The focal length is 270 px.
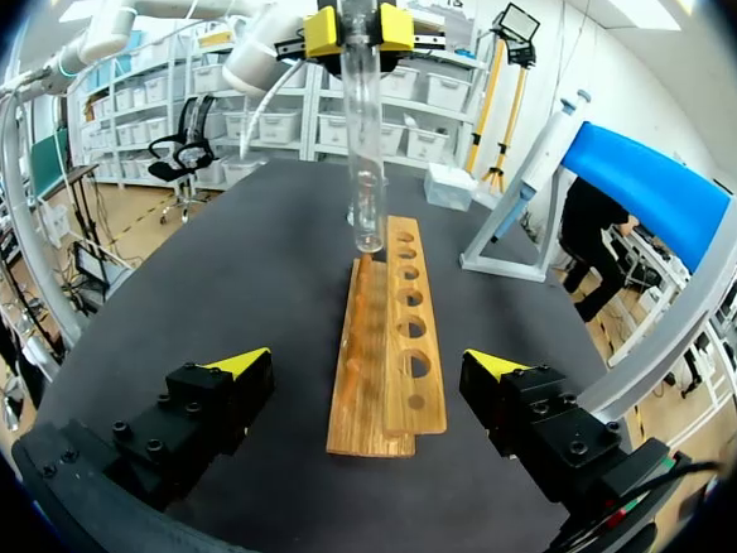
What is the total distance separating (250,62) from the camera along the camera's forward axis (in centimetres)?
23.8

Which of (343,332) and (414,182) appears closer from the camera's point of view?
(343,332)

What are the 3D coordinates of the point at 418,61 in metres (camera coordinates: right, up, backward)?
(0.404, 1.712, -1.591)

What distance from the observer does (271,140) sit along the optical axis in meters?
1.689

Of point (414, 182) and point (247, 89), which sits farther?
point (414, 182)

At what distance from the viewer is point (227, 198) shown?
473mm

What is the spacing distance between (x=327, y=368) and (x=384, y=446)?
0.304 feet

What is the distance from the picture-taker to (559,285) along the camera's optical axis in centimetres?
39.5

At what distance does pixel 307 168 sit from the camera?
66.3 centimetres

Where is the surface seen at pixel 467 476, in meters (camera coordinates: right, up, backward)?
(0.081, -0.168, -0.163)

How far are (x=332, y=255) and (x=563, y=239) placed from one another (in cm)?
164.5

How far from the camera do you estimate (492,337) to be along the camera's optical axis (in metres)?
0.289

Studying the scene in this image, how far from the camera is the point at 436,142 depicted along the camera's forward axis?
1.621 m

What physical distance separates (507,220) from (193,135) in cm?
211.2

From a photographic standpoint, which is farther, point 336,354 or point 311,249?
point 311,249

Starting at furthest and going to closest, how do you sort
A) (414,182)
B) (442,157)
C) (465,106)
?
(442,157) → (465,106) → (414,182)

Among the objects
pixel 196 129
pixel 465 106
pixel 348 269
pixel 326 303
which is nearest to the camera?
pixel 326 303

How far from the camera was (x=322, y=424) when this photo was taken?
0.633ft

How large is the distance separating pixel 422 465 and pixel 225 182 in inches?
95.07

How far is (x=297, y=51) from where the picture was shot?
0.144 meters

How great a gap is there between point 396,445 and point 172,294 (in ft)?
0.981

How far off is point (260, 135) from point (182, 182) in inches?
42.70

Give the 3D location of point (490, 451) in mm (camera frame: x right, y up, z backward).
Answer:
(107, -158, -181)
